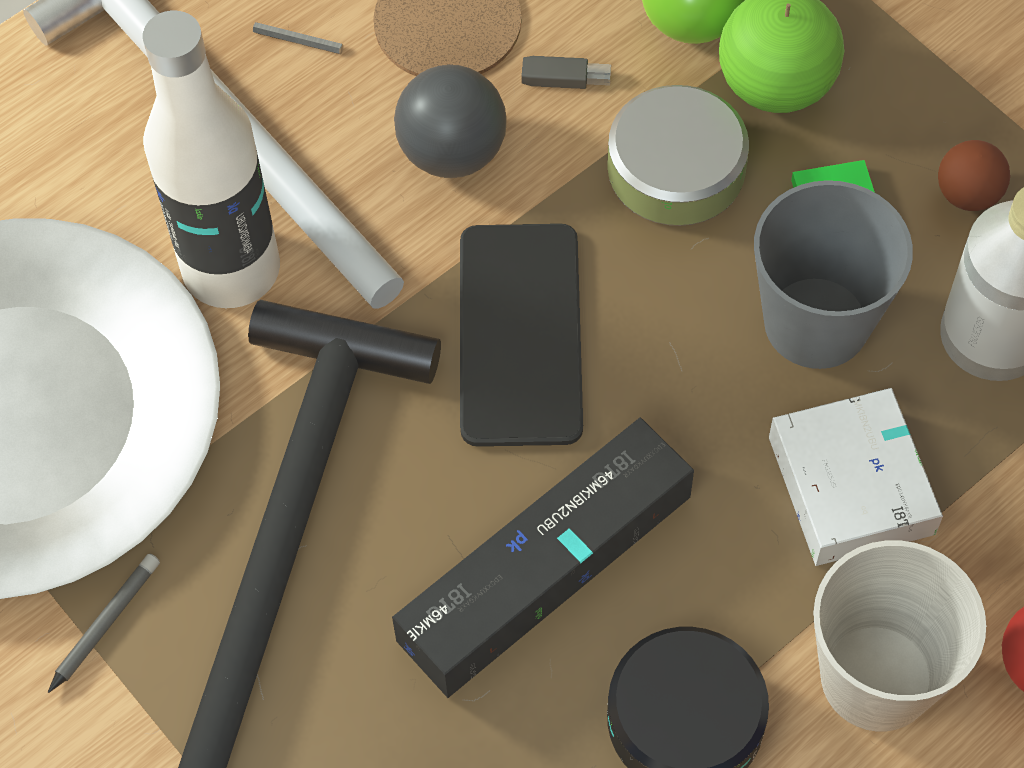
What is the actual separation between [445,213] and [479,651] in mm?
300

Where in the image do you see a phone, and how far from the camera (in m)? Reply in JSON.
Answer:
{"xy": [520, 335], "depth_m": 1.278}

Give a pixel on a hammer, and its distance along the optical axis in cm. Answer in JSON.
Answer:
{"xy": [292, 496], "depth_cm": 121.3}

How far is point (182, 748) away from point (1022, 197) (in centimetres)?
54.1

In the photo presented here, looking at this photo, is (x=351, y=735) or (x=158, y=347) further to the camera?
(x=158, y=347)

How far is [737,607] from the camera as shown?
120.5 cm

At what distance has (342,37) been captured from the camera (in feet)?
4.571

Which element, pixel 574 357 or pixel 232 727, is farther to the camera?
pixel 574 357

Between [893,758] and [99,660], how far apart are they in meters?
0.437

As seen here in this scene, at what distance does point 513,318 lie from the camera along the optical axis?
1284 mm

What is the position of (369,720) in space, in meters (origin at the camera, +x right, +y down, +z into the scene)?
(-0.077, 0.183, 1.178)

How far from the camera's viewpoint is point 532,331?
4.198ft

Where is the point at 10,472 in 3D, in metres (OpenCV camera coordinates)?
(-0.289, 0.051, 1.247)

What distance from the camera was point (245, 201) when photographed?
47.85 inches

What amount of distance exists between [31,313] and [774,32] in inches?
18.75

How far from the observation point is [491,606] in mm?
1167

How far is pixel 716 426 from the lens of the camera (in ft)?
4.127

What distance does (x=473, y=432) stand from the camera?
124.9 cm
